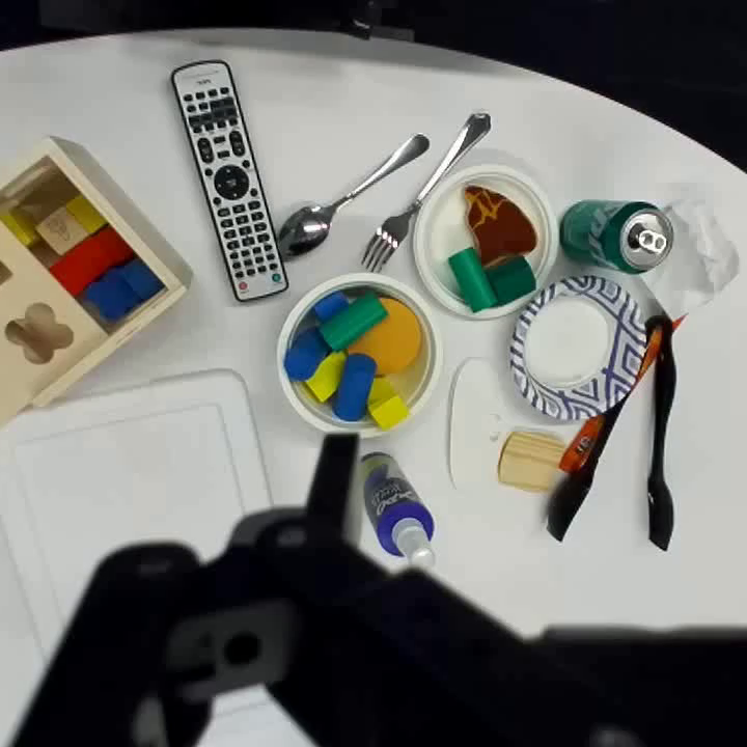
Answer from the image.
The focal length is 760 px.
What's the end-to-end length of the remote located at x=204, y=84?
Approximately 20.5 centimetres.
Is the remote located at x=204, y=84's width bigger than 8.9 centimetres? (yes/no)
no
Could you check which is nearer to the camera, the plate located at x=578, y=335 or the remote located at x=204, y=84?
That's the remote.
